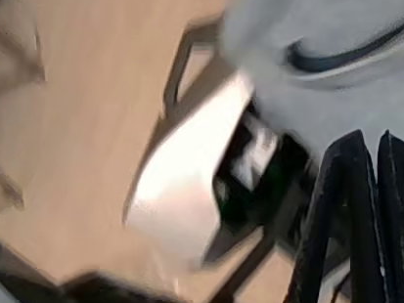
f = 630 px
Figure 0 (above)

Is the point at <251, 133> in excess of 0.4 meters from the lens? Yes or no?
Yes.

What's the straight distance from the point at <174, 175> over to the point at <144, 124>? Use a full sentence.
The estimated distance from the point at <144, 124> to the point at <174, 175> is 0.5 meters.

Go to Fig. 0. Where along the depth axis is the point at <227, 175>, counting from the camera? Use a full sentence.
Seen from the camera, the point at <227, 175> lies at a depth of 0.9 meters.

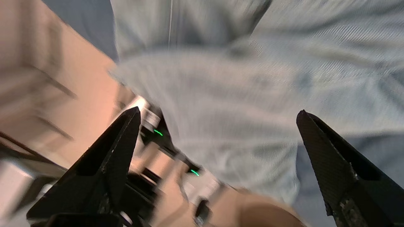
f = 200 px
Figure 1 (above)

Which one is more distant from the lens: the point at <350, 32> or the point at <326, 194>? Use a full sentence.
Of the point at <350, 32> and the point at <326, 194>, the more distant from the viewpoint is the point at <350, 32>.

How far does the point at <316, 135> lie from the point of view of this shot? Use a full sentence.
The estimated depth of the point at <316, 135> from the camera is 0.1 meters.

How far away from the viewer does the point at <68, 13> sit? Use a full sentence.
The distance from the camera to the point at <68, 13> is 0.3 meters.

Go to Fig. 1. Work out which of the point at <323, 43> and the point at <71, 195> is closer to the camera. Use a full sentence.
For the point at <323, 43> versus the point at <71, 195>, closer to the camera is the point at <71, 195>.

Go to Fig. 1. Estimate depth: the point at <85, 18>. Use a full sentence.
In camera coordinates, the point at <85, 18> has a depth of 0.3 meters.

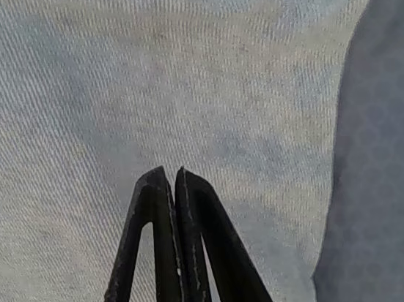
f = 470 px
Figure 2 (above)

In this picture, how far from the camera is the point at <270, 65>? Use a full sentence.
From the lens, the point at <270, 65> is about 0.2 meters away.

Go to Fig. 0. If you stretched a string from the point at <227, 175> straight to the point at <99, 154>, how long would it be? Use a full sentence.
The point at <99, 154> lies at a distance from the point at <227, 175> of about 0.7 meters.

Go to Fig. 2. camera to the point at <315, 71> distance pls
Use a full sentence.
From the lens, the point at <315, 71> is about 0.2 meters away.

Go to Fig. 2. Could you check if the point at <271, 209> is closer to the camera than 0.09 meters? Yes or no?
No.

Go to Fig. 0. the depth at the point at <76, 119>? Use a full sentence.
The point at <76, 119> is at a depth of 1.6 meters.

